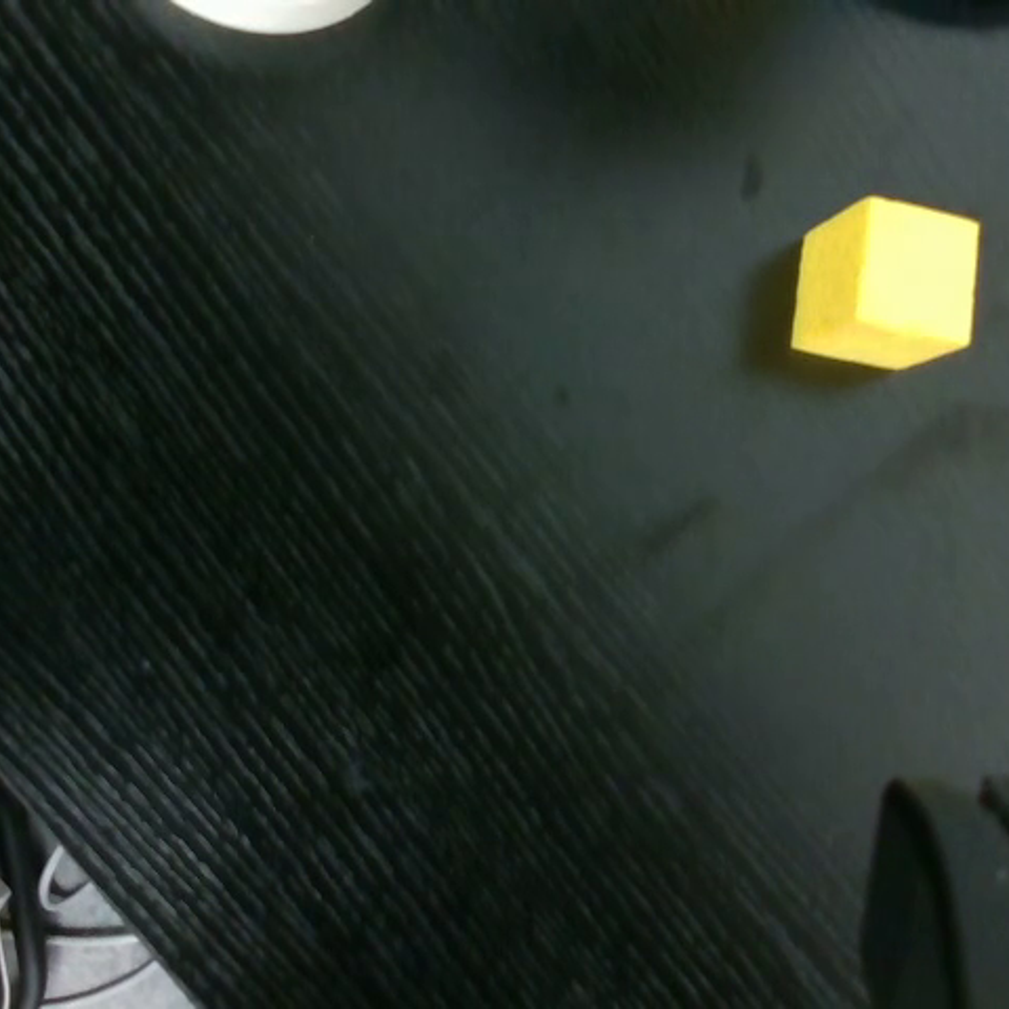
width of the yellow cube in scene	1.9 inches
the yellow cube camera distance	13.4 inches
